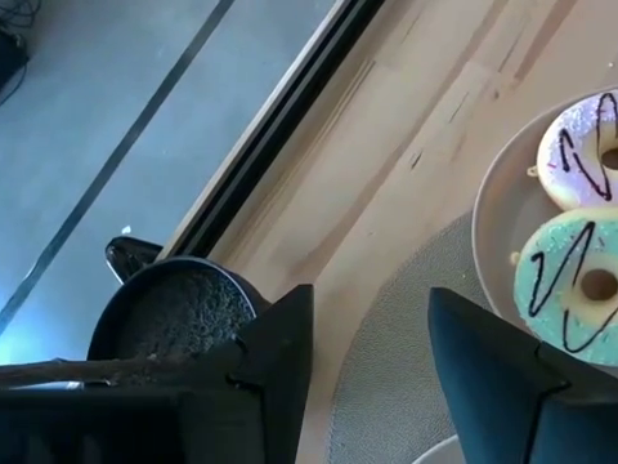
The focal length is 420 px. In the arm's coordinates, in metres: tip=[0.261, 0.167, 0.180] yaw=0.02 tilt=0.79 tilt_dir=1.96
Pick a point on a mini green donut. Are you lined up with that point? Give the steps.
Mini green donut: at (609, 284)
Going straight down, the gripper lands at: (455, 361)
Gap right in the picture: about 0.085 m
Gap up in the picture: about 0.031 m
Picture right, in the arm's axes = (cos(yaw), sin(yaw)) = (cos(0.02), sin(0.02)) = (1.000, 0.020)
Picture up, in the arm's axes = (-sin(yaw), cos(yaw)) = (-0.020, 1.000)
Move = gap right * picture right + gap up * picture up = 0.085 * (1.000, 0.020) + 0.031 * (-0.020, 1.000) = (0.084, 0.033) m
Target = tip + move = (0.261, 0.167) + (0.084, 0.033) = (0.345, 0.200) m
Length of the move = sqrt(0.084^2 + 0.033^2) = 0.090 m
Lined up (within 0.02 m)? 0.090 >= 0.02, so no
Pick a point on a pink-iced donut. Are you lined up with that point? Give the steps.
Pink-iced donut: at (617, 139)
Going straight down, the gripper lands at: (455, 361)
Gap right in the picture: about 0.106 m
Gap up in the picture: about 0.113 m
Picture right, in the arm's axes = (cos(yaw), sin(yaw)) = (cos(0.02), sin(0.02)) = (1.000, 0.020)
Picture up, in the arm's axes = (-sin(yaw), cos(yaw)) = (-0.020, 1.000)
Move = gap right * picture right + gap up * picture up = 0.106 * (1.000, 0.020) + 0.113 * (-0.020, 1.000) = (0.104, 0.115) m
Target = tip + move = (0.261, 0.167) + (0.104, 0.115) = (0.365, 0.282) m
Length of the move = sqrt(0.104^2 + 0.115^2) = 0.155 m
Lined up (within 0.02 m)? 0.155 >= 0.02, so no
